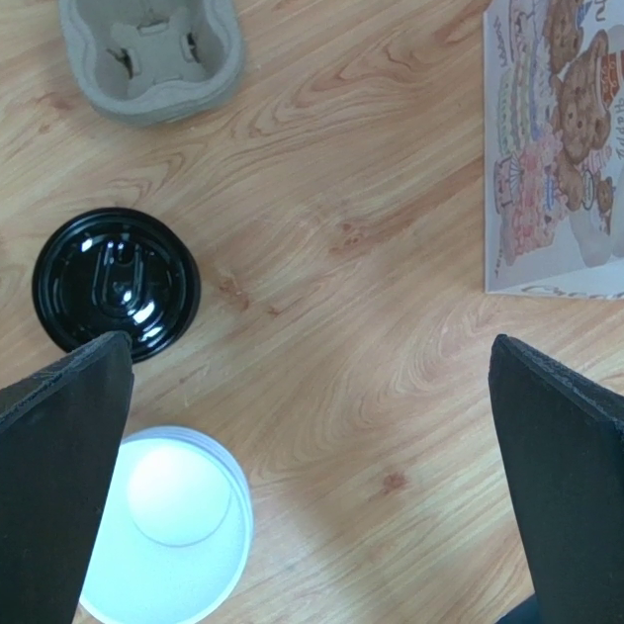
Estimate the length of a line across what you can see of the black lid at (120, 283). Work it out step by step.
Actual size ≈ 9.1 cm
Opposite edges: (35, 270), (199, 295)
Apparent size = √((199 − 35)² + (295 − 270)²) = 166 px
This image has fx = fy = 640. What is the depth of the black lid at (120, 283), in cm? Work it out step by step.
Depth = focal length × actual size / apparent size = 640 × 9.1 / 166 = 35.1 cm
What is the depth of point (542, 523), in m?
0.115
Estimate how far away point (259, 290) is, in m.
0.444
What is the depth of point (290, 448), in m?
0.433
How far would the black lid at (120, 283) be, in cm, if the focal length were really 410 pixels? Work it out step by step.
Depth = focal length × actual size / apparent size = 410 × 9.1 / 166 = 22.5 cm
